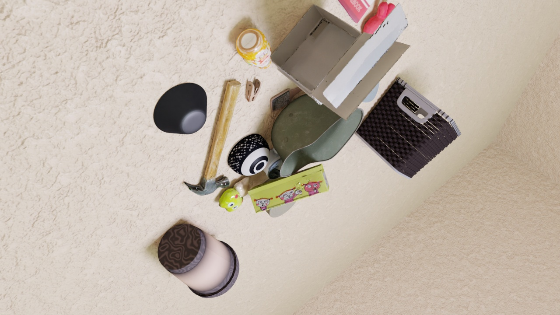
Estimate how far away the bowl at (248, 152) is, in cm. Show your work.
Endpoints: (249, 135), (249, 176)
True size: about 11.0 cm
Size in the image = 176 - 135 = 41 px
Focal length: about 400 px
Distance = focal length * true size / size in the image = 400 * 11.0 / 41 = 107.3 cm
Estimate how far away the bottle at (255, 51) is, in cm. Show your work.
Endpoints: (253, 28), (253, 66)
True size: about 7.8 cm
Size in the image = 66 - 28 = 38 px
Distance = focal length * true size / size in the image = 400 * 7.8 / 38 = 82.1 cm
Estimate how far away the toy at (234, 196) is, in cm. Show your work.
Endpoints: (219, 206), (249, 180)
True size: about 11.5 cm
Size in the image = sqrt((249 - 219)^2 + (206 - 180)^2) = 40 px
Distance = focal length * true size / size in the image = 400 * 11.5 / 40 = 115.0 cm
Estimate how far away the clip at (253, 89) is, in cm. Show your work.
Endpoints: (254, 78), (253, 101)
True size: about 5.3 cm
Size in the image = sqrt((254 - 253)^2 + (101 - 78)^2) = 23 px
Distance = focal length * true size / size in the image = 400 * 5.3 / 23 = 92.2 cm
